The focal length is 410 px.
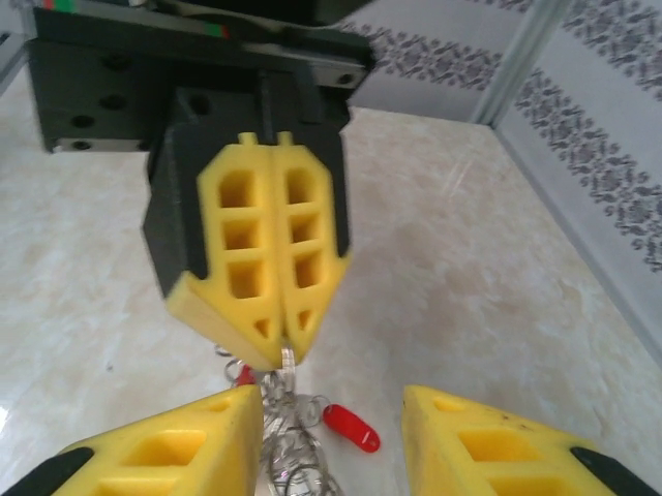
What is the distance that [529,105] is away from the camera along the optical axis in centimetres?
68.7

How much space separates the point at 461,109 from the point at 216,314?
76.6 cm

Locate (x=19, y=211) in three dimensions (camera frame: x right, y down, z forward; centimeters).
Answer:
(-28.6, -3.8, 36.8)

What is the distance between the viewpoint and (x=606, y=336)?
1.439 ft

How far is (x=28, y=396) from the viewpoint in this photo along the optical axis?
0.27 meters

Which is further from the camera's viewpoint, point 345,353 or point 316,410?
point 345,353

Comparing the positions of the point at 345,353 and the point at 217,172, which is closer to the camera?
the point at 217,172

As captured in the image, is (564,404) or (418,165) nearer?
(564,404)

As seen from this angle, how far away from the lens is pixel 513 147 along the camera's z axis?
2.322ft

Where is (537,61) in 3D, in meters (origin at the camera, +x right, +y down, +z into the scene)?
(0.343, -0.318, 0.671)

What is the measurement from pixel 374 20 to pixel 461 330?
49.0 cm

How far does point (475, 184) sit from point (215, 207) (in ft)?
1.78

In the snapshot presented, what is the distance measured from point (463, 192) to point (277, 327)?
0.50 meters

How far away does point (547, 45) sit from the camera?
65.1 centimetres

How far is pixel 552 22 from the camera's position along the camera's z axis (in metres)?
0.63

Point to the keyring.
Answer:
(279, 434)

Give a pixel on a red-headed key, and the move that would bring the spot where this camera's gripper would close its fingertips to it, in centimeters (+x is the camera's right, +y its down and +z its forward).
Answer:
[352,429], offset (1.5, 9.5, 20.4)

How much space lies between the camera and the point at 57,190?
395mm

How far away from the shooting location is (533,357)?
39.6cm
